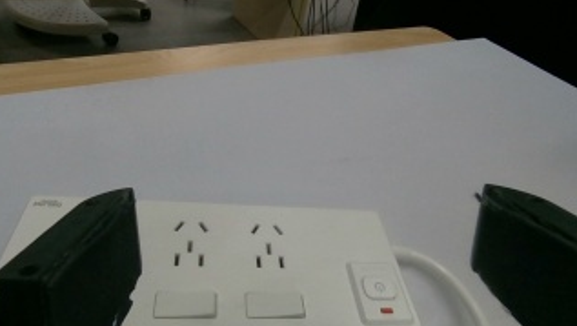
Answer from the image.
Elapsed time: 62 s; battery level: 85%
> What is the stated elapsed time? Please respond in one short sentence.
The stated elapsed time is 62 seconds.
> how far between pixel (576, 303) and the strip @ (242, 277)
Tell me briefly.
~15.8 cm
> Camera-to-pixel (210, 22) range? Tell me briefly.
Roughly 202.0 cm from the viewpoint.
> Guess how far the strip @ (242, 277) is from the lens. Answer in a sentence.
The strip @ (242, 277) sits about 20.4 cm away.
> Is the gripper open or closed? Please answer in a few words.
The gripper is open.
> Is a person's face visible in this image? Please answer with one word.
No
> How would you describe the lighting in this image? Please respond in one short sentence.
The lighting is rather dim, particularly in the background.
